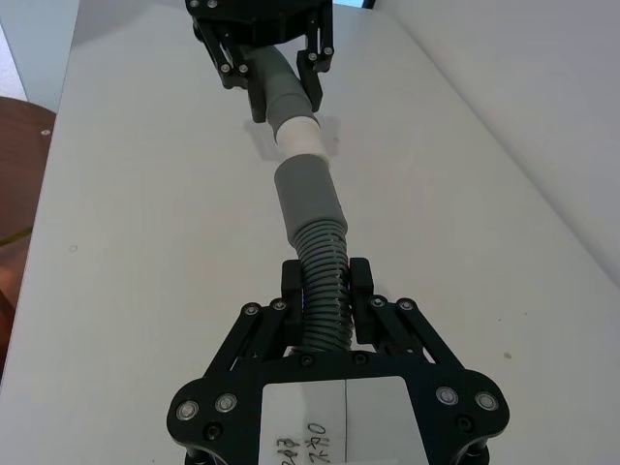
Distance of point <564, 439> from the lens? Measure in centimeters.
26.0 cm
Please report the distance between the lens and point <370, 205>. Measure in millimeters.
386 mm
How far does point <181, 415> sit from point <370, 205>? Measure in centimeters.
30.5 cm
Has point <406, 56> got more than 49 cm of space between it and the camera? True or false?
true
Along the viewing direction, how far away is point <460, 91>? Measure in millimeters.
627 mm
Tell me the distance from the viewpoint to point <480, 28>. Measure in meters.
0.570 m
